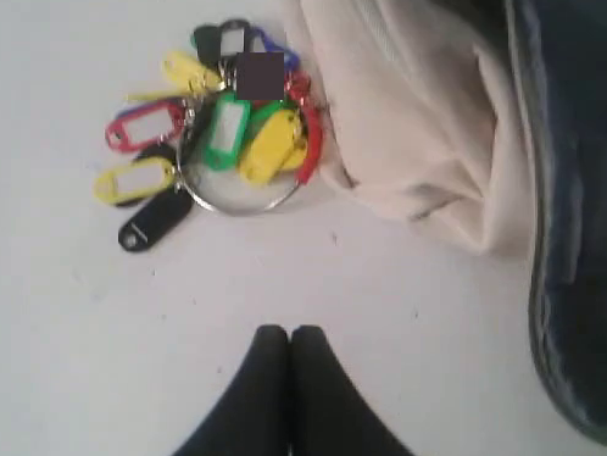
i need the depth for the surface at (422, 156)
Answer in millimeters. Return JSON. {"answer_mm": 283}
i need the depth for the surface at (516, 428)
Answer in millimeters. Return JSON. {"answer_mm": 286}
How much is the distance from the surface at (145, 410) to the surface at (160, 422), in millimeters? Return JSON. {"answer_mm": 9}
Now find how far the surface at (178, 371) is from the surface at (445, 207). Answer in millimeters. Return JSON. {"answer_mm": 153}
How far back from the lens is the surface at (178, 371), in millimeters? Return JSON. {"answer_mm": 298}
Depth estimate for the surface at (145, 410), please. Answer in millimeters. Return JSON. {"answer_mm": 292}
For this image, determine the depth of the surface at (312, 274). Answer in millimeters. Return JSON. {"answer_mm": 313}
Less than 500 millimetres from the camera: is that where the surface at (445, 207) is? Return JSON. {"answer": true}
